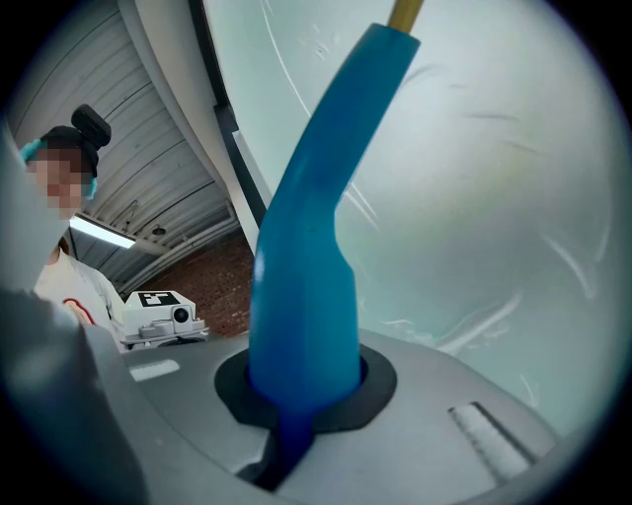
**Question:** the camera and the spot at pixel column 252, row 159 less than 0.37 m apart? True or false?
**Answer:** False.

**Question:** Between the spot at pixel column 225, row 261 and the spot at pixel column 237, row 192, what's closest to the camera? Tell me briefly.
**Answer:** The spot at pixel column 237, row 192 is closer to the camera.

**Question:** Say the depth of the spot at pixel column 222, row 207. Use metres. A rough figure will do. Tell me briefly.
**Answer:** The depth is 2.3 m.

